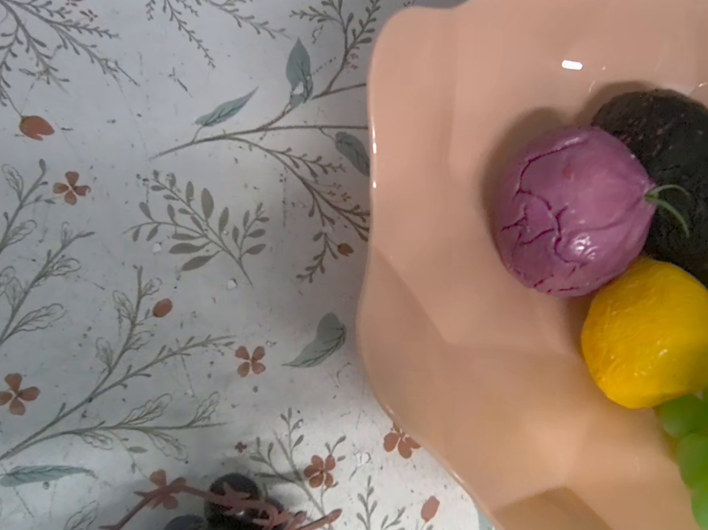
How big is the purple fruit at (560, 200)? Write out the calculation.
Physical span ≈ 5.5 cm
Opposite edges: (517, 155), (625, 268)
Span in pixels = √((625 − 517)² + (268 − 155)²) = 156 px
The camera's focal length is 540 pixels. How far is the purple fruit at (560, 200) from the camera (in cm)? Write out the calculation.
Distance from the camera = focal length × physical span ÷ span in pixels = 540 × 5.5 ÷ 156 = 19.0 cm
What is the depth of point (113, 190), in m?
0.214
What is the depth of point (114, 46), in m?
0.221
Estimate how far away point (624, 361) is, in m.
0.200
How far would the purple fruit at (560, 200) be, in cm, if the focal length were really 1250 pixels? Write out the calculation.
Distance from the camera = focal length × physical span ÷ span in pixels = 1250 × 5.5 ÷ 156 = 44.1 cm
